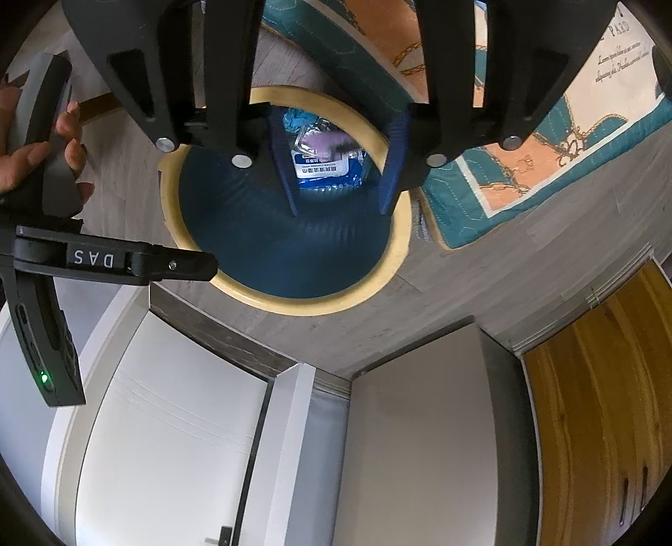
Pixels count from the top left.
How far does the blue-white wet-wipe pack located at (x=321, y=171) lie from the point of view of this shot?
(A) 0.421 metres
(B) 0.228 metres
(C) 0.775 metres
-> A
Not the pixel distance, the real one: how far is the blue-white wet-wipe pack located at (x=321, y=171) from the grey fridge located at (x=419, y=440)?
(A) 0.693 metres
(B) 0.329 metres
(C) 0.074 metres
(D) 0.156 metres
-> A
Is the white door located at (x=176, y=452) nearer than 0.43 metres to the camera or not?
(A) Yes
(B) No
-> B
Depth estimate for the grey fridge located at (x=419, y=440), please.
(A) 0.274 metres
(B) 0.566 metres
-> B
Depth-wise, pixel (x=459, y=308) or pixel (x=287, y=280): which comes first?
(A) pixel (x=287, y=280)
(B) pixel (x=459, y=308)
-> A
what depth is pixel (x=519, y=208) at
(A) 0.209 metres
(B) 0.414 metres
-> A
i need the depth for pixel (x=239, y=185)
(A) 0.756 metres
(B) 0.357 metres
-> B
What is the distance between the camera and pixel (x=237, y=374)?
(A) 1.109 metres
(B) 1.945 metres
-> A
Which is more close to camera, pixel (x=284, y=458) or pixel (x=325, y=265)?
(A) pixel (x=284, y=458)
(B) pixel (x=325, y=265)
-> B
